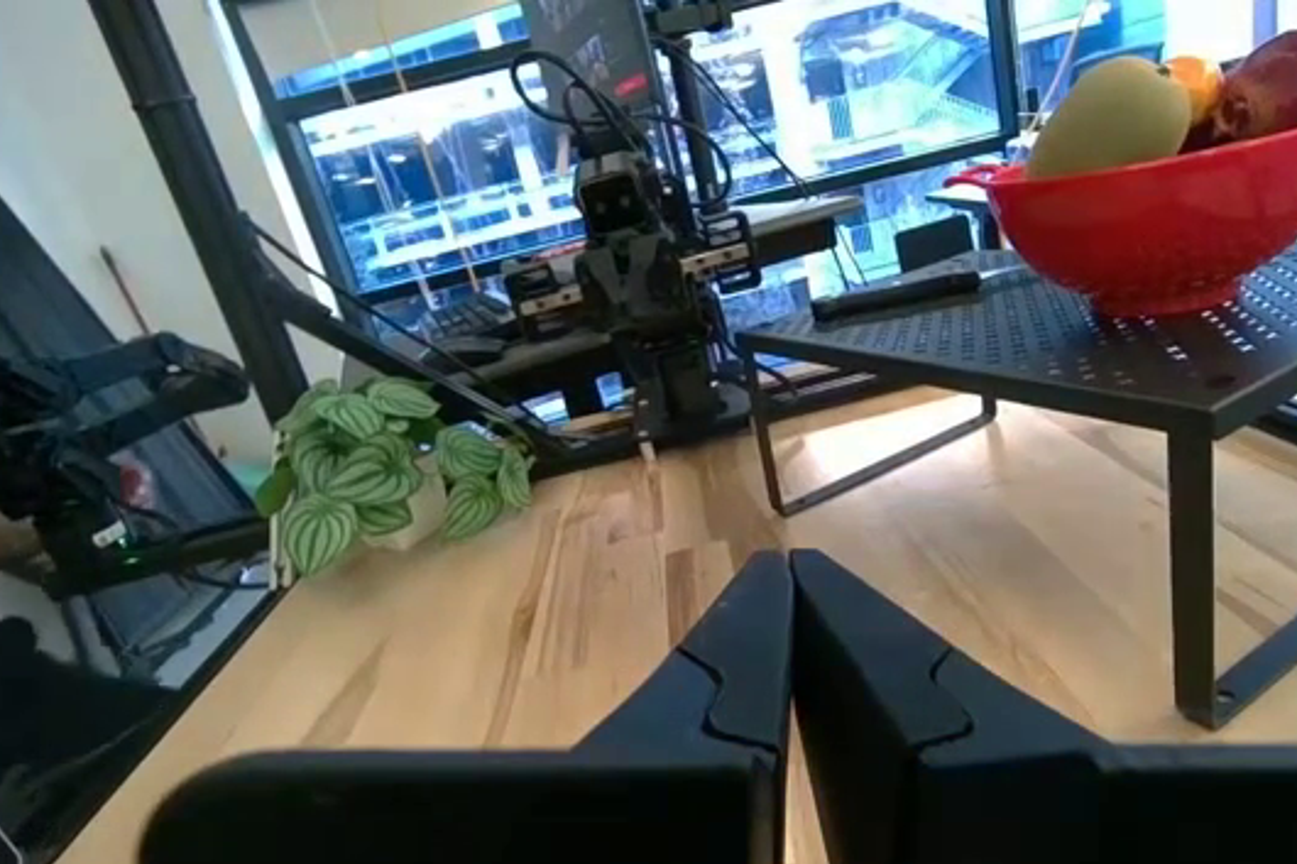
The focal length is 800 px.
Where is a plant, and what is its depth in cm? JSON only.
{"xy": [360, 432], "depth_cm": 62.2}
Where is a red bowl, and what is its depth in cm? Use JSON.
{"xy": [1151, 233], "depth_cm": 32.0}
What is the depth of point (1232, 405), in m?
0.26
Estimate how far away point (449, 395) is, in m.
0.74
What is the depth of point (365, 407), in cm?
64.4
